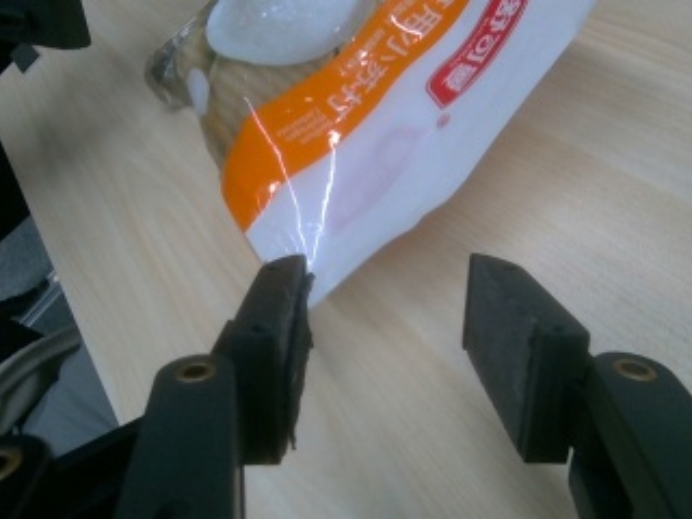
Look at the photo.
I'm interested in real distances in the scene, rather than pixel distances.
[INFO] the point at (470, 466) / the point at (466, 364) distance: 2.8cm.
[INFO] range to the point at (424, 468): 13.3cm.
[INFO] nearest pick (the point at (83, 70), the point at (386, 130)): The point at (386, 130).
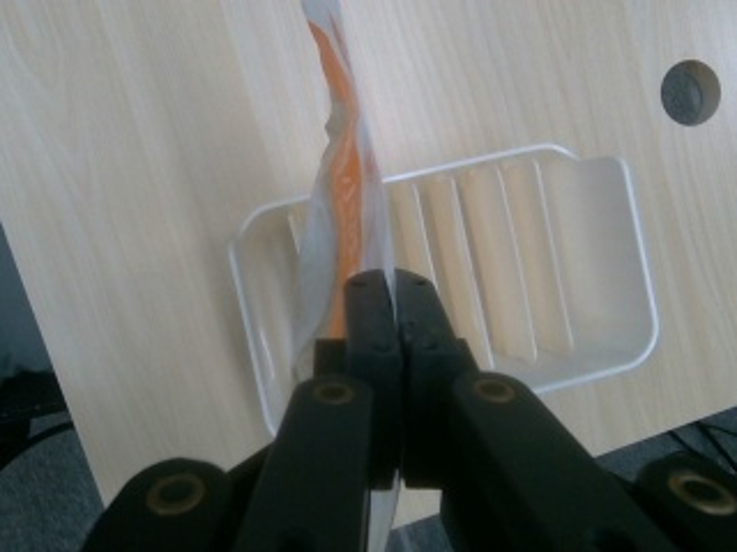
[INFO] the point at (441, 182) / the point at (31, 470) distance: 102.4cm.
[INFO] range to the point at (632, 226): 29.7cm.
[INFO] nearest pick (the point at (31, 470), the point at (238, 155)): The point at (238, 155).
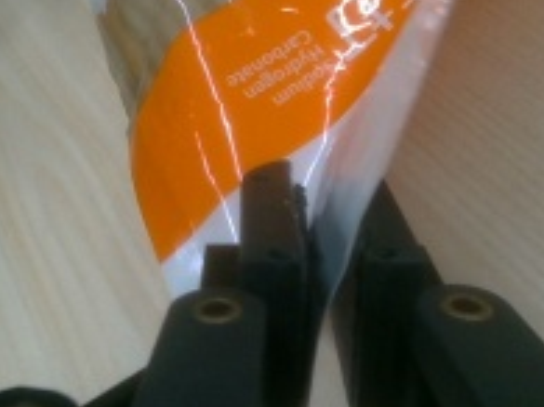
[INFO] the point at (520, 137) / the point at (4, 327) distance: 14.3cm.
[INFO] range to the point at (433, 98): 13.5cm.
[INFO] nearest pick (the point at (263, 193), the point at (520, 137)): The point at (263, 193).
